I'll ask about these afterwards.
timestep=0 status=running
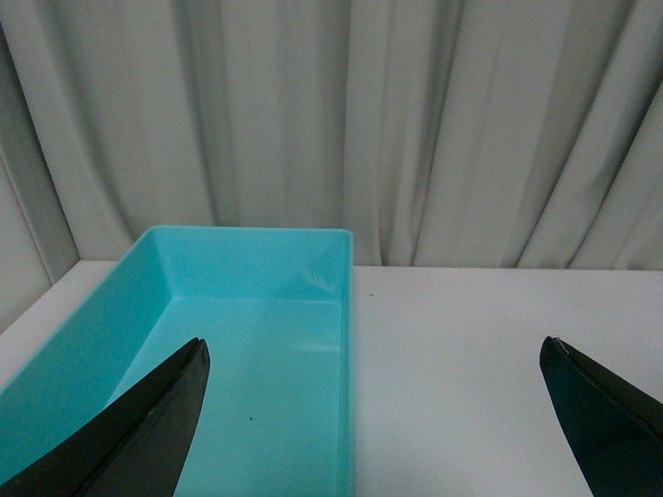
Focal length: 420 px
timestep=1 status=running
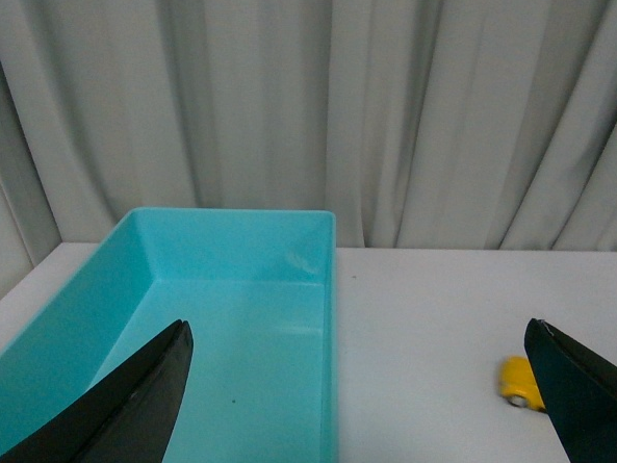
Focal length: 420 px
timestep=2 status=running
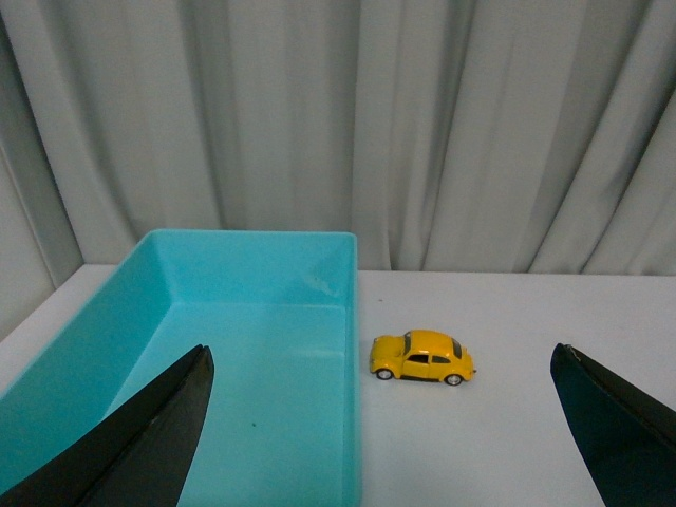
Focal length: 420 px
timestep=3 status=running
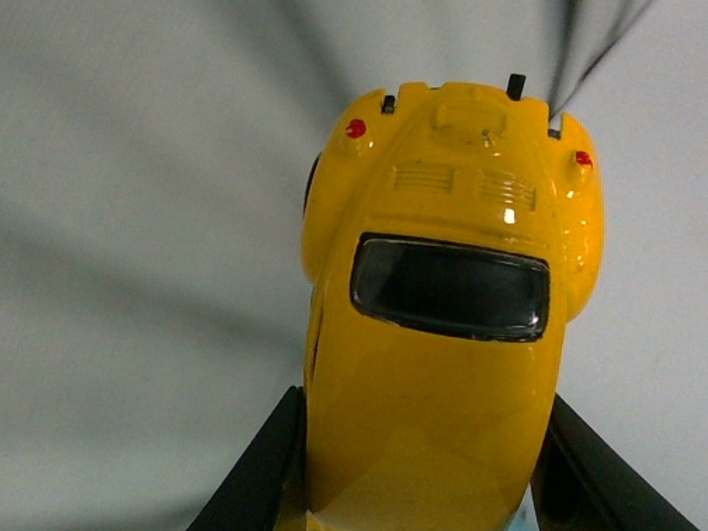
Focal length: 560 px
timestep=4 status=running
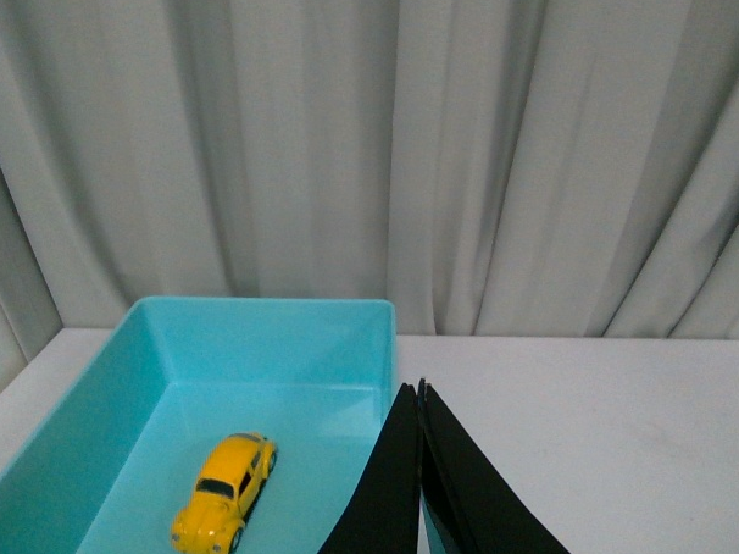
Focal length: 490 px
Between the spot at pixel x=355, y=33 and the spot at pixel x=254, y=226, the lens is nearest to the spot at pixel x=355, y=33.
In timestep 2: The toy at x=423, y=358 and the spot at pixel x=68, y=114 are 45.4 cm apart.
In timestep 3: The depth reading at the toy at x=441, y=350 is 7.3 cm.
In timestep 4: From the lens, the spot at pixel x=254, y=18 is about 36.7 cm away.
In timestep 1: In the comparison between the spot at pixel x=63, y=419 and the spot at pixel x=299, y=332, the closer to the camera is the spot at pixel x=63, y=419.
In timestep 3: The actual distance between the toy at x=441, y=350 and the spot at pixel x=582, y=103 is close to 39.9 cm.
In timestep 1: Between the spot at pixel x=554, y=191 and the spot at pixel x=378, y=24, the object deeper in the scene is the spot at pixel x=554, y=191.
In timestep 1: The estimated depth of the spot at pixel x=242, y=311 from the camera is 46.8 cm.
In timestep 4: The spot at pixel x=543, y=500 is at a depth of 38.3 cm.
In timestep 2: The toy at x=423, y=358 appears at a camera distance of 39.4 cm.
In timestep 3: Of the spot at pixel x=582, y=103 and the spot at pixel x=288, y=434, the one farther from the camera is the spot at pixel x=582, y=103.
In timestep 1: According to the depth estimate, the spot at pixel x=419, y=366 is 40.3 cm from the camera.
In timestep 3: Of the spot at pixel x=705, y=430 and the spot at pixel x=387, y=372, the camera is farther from the spot at pixel x=705, y=430.
